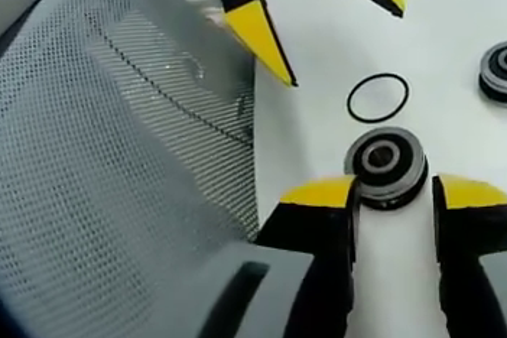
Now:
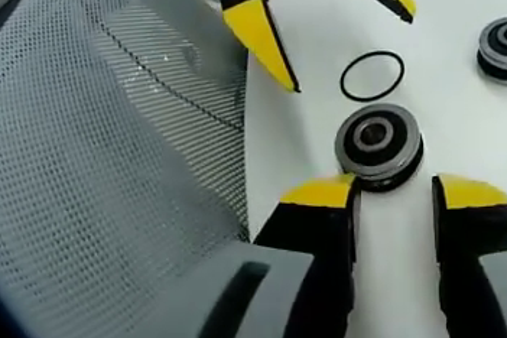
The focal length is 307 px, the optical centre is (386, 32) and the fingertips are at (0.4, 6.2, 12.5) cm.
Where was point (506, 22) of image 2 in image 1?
[506, 47]
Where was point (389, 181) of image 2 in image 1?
[396, 200]
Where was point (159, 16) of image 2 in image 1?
[165, 33]
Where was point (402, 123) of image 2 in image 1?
[408, 146]
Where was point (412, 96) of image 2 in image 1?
[416, 117]
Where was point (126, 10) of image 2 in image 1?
[132, 25]
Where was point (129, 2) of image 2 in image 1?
[135, 17]
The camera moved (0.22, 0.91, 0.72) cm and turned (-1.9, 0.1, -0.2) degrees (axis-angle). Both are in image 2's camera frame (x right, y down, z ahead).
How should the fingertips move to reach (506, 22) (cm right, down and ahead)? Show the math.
In image 1: (506, 47)
Lens distortion: too large to triangulate
Depth ~ 17.6 cm
Right of the camera ~ 7.3 cm
Down from the camera ~ -0.6 cm
From the fingertips = (right, down, depth) - fingertips = (7.3, -0.6, 17.6) - (0.4, 6.2, 12.5) = (6.9, -6.8, 5.1) cm
Between the fingers? no
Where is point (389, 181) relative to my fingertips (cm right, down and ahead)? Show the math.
In image 1: (396, 200)
Lens distortion: too large to triangulate
Depth ~ 12.5 cm
Right of the camera ~ 0.2 cm
Down from the camera ~ 6.6 cm
From the fingertips = (right, down, depth) - fingertips = (0.2, 6.6, 12.5) - (0.4, 6.2, 12.5) = (-0.2, 0.4, 0.0) cm
Between the fingers? yes
